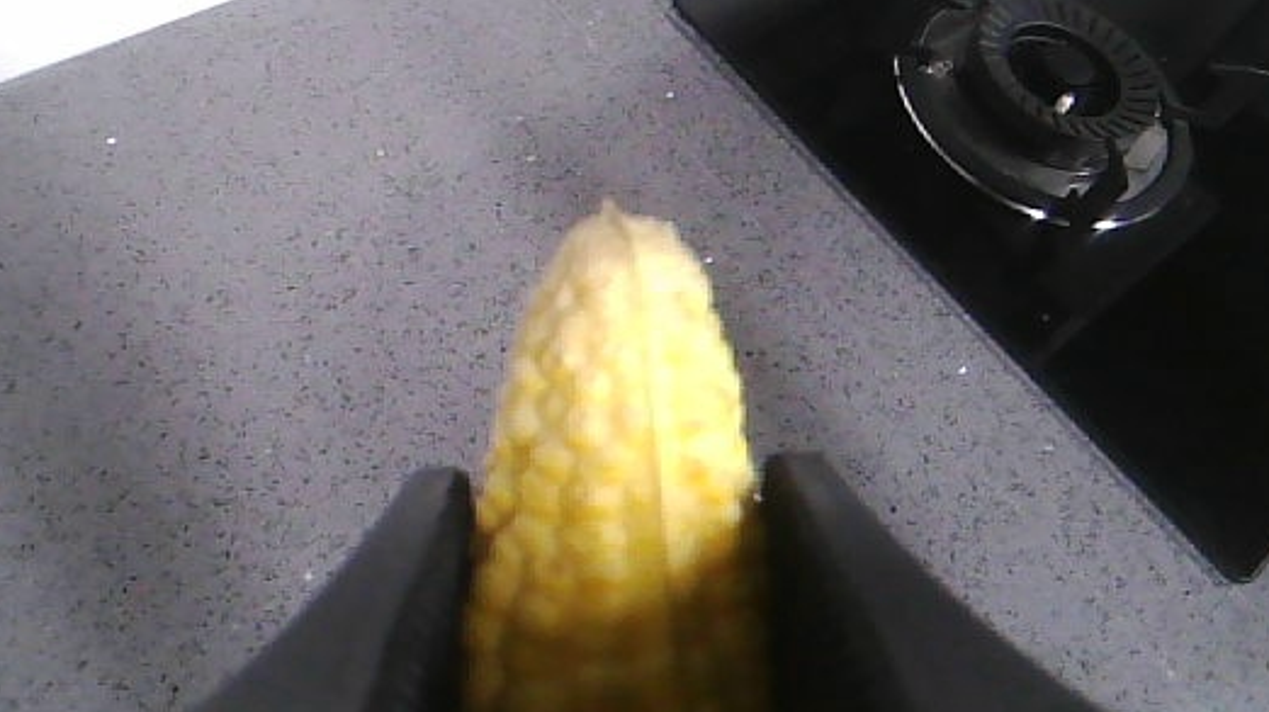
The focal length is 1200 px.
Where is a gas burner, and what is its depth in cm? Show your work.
Location: (1027, 91)
Edge pixels: (899, 55), (1189, 154)
Span in pixels = sqrt((1189 - 899)^2 + (154 - 55)^2) = 306 px
Physical span ≈ 16.8 cm
Distance from the camera = focal length * physical span / span in pixels = 1200 * 16.8 / 306 = 65.9 cm
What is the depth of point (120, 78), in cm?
54.4
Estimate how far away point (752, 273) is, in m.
0.56
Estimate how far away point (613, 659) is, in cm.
9.2
